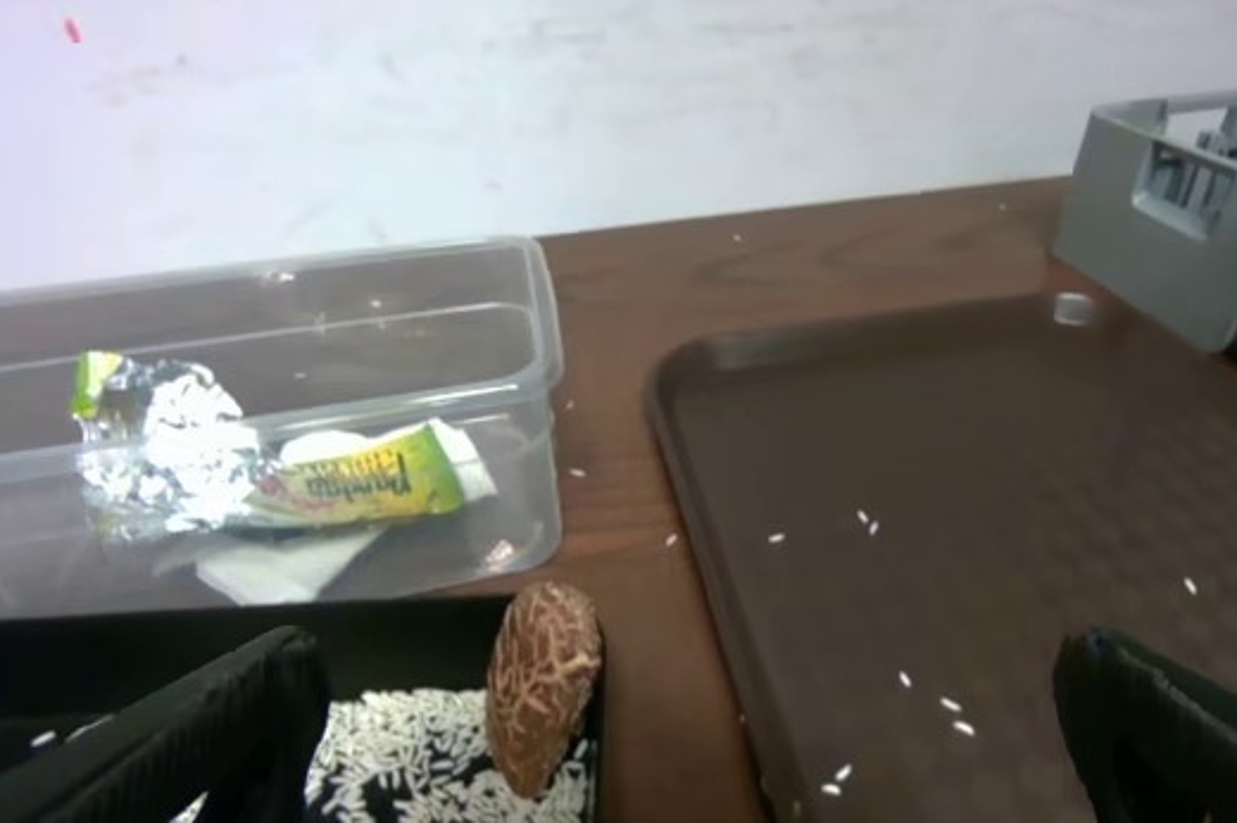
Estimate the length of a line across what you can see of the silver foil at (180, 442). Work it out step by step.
Physical size ≈ 4.9 cm
Endpoints: (80, 462), (248, 429)
Size in pixels = √((248 - 80)² + (462 - 429)²) = 171 px
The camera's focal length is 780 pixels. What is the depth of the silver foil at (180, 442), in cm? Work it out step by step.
Distance from the camera = focal length × physical size / size in pixels = 780 × 4.9 / 171 = 22.4 cm
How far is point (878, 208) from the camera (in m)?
0.64
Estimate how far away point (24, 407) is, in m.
0.34
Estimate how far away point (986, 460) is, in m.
0.37
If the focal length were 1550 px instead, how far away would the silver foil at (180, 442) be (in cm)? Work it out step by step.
Distance from the camera = focal length × physical size / size in pixels = 1550 × 4.9 / 171 = 44.4 cm
